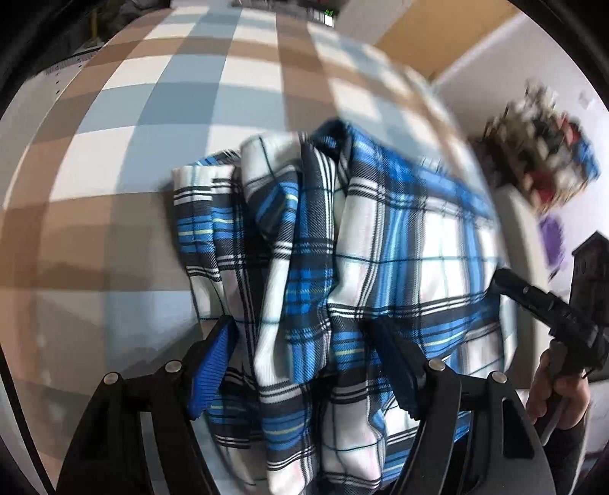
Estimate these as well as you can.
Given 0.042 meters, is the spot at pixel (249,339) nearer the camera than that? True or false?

False

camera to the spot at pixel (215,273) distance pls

The scene depth at the spot at pixel (215,273) is 0.104 meters.

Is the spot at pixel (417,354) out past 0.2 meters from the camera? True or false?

False

